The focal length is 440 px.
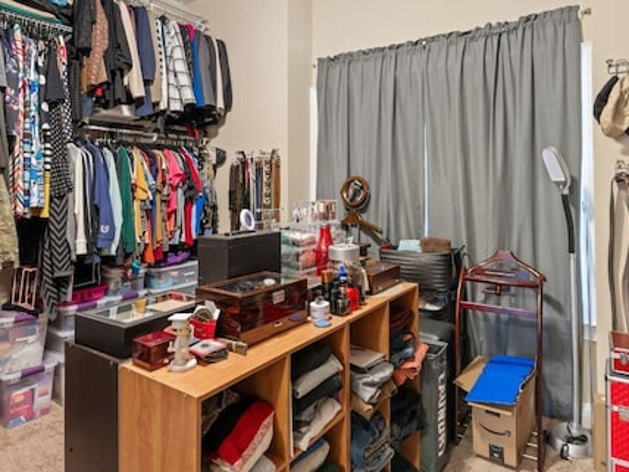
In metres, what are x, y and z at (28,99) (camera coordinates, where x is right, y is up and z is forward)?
(-1.59, 0.78, 2.55)

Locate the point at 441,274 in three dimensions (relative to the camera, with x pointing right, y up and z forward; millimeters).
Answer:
(738, -215, 2466)

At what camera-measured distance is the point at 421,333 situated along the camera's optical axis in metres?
2.24

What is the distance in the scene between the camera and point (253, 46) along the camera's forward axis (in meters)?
3.39

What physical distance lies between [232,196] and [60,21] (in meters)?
1.59

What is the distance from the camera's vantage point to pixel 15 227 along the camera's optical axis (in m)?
2.52

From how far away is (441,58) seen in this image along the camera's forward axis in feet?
8.84

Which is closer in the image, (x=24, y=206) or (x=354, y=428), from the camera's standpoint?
(x=354, y=428)

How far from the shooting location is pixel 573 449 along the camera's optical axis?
7.00 feet

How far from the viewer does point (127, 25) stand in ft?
9.56

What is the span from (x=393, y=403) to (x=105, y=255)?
2.04 m

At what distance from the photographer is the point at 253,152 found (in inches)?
136

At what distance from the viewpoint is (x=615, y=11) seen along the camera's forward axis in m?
1.92

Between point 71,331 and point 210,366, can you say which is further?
point 71,331

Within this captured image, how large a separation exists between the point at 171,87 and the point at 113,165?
0.73m

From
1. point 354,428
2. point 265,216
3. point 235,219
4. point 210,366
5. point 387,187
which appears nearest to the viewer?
point 210,366

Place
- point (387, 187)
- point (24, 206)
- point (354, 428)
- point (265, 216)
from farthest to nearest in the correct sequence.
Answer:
1. point (387, 187)
2. point (24, 206)
3. point (265, 216)
4. point (354, 428)

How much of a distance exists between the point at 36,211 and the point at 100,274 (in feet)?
2.16

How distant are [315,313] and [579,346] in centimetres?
161

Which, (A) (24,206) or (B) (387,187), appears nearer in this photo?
(A) (24,206)

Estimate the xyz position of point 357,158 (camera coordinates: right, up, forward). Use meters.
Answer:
(0.33, 0.57, 3.13)

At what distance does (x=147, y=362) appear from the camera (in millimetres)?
1127

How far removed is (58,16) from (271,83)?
1389 millimetres
